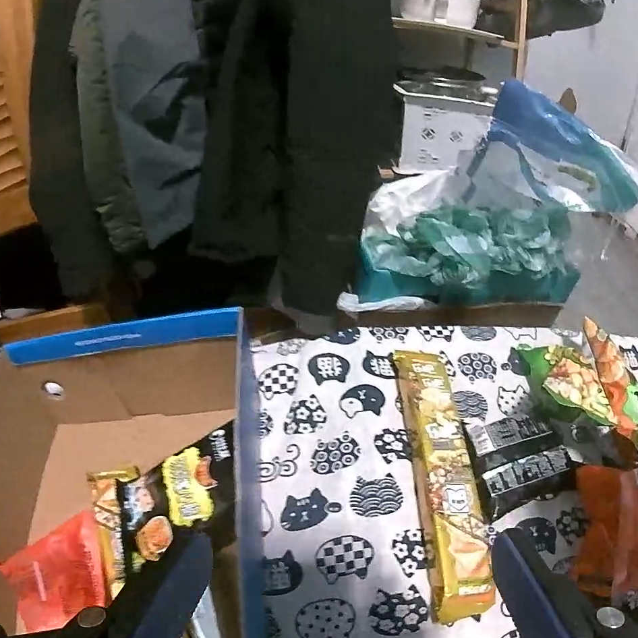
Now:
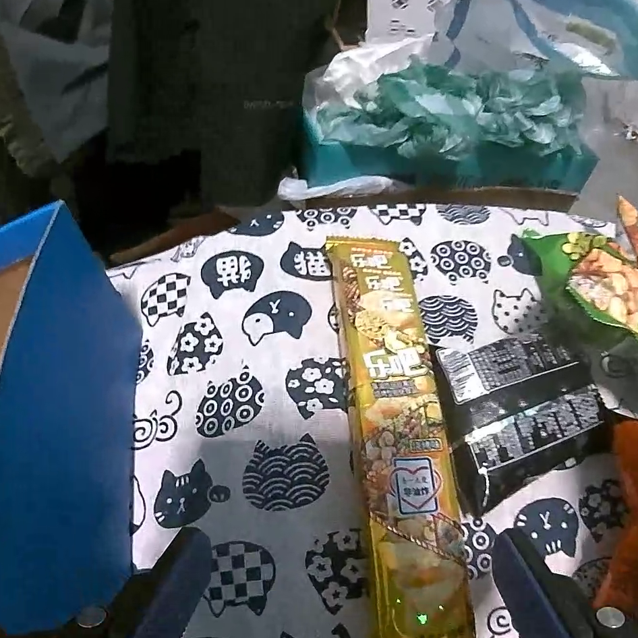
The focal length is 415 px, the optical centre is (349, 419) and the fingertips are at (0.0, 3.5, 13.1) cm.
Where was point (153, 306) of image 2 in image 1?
[268, 385]
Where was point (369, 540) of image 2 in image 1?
[433, 530]
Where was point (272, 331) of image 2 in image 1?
[362, 410]
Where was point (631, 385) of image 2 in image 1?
[592, 447]
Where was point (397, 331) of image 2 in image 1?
[443, 412]
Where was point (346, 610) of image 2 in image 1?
[416, 576]
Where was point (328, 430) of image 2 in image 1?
[401, 471]
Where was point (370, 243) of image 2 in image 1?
[422, 356]
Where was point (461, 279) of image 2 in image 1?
[477, 380]
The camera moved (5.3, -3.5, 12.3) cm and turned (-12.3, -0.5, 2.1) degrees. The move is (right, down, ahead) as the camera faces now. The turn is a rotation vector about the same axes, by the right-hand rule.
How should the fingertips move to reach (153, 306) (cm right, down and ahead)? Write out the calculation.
Same point in image 1: (268, 385)
Lens distortion: too large to triangulate
Depth ≈ 23.9 cm
Right of the camera ≈ -12.6 cm
Down from the camera ≈ -7.3 cm
Offset = (right, down, depth) - fingertips = (-12.6, -7.3, 23.9) - (0.0, 3.5, 13.1) = (-12.6, -10.8, 10.8) cm
Between the fingers? no
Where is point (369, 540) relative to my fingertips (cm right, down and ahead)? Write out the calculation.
Same point in image 1: (433, 530)
Lens distortion: small
Without the rotation = (433, 530) rotated by (12.3, 0.5, -2.1) degrees = (436, 435)
Disparity in y = 435 - 540 = -105 px
Pixels from centre = 435 - 419 = 16 px
Depth = (focal length × move down - pixels from centre × move ahead) / disparity = (415 × (-3.5) - 16 × 12.3) / (-105) = (-1452.5 - 196.8) / (-105) = -1649.3 / (-105) = 15.7 cm
Right of the camera = (x - centre x) × depth / focal length = (369 - 349) × 15.7 / 415 = 0.8 cm
Down from the camera = (y - centre y) × depth / focal length = (540 - 419) × 15.7 / 415 = 4.6 cm
Offset = (right, down, depth) - fingertips = (0.8, 4.6, 15.7) - (0.0, 3.5, 13.1) = (0.8, 1.1, 2.6) cm
Between the fingers? no
